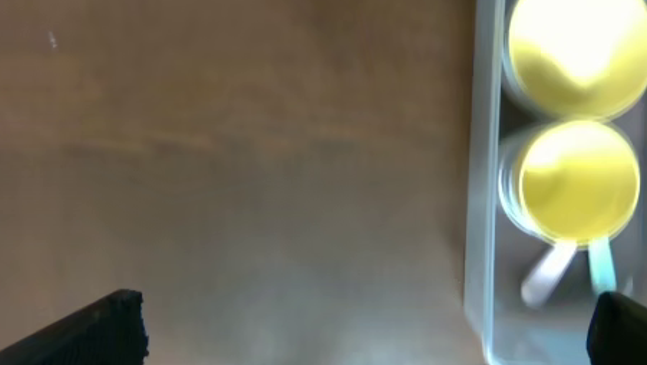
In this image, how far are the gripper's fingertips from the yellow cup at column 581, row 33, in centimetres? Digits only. 36.7
